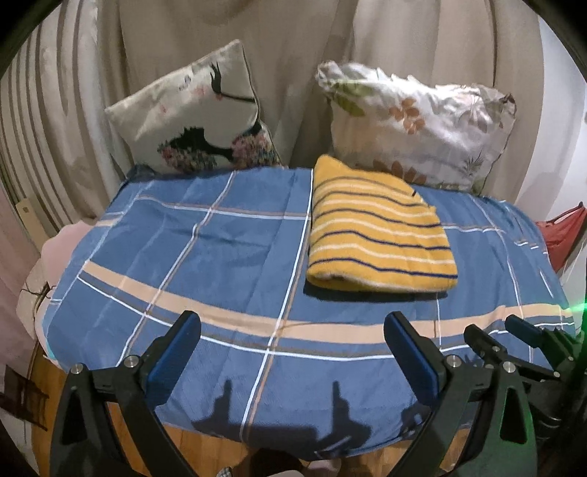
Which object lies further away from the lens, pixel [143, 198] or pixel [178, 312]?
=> pixel [143, 198]
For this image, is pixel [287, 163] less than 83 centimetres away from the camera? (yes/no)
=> yes
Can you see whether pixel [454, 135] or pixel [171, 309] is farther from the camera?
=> pixel [454, 135]
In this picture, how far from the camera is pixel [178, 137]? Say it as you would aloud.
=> thirty-nine centimetres
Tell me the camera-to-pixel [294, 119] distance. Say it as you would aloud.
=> forty-six centimetres
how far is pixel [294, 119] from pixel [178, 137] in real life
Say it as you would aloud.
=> twenty-six centimetres
